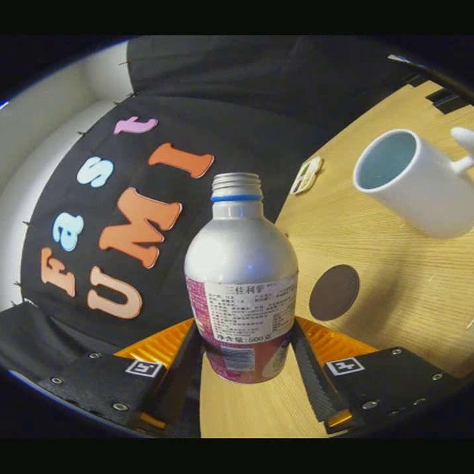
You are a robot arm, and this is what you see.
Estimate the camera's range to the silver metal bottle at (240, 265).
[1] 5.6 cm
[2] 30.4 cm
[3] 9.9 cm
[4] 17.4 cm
3
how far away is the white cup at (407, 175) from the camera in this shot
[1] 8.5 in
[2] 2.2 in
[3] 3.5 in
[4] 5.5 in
3
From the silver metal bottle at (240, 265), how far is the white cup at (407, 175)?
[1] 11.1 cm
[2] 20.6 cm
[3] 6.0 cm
1
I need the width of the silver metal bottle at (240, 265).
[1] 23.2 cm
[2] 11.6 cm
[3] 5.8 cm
3
